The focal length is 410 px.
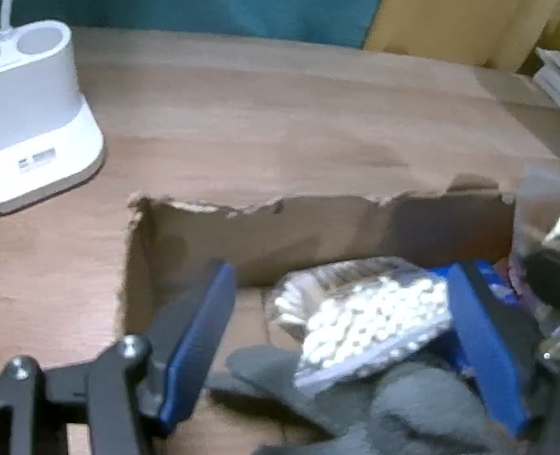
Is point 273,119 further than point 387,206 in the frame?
Yes

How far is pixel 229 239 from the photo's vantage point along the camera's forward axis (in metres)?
0.180

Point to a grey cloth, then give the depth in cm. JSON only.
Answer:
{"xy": [380, 433], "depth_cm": 11.8}

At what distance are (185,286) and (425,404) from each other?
5.08 inches

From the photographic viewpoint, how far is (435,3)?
14.05 inches

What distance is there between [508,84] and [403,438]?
47.3 cm

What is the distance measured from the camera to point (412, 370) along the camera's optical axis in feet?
0.447

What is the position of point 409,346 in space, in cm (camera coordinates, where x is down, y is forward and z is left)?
(4.6, 14.2, -4.7)

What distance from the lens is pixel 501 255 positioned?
0.233 m

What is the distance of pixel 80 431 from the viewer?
0.157m

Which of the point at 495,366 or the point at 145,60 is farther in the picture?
the point at 145,60

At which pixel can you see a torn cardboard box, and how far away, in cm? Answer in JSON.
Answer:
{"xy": [275, 210], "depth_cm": 17.1}

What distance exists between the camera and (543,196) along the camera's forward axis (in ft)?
0.411

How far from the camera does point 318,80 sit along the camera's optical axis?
0.362 metres

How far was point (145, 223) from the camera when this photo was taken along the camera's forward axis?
0.161 m

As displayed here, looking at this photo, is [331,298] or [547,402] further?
[331,298]

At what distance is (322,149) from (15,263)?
0.757 feet

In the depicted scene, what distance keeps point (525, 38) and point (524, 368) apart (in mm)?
517

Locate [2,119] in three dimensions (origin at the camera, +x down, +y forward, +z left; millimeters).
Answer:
(-60, 210, 183)
